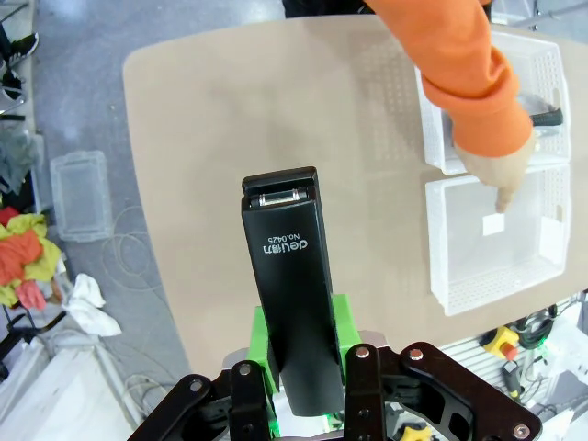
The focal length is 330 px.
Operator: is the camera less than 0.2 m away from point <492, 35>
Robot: no
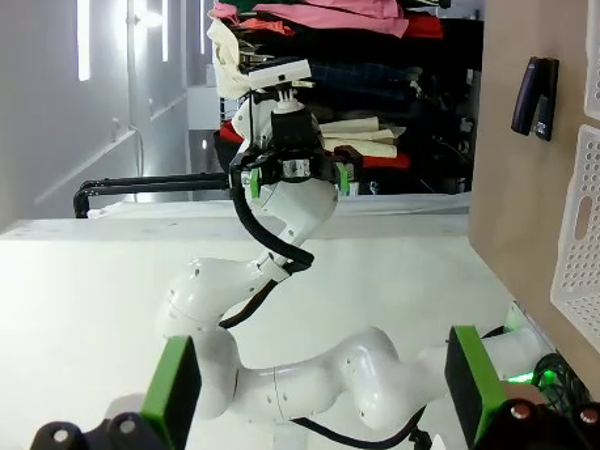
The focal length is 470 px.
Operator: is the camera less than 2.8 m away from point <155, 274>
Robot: yes
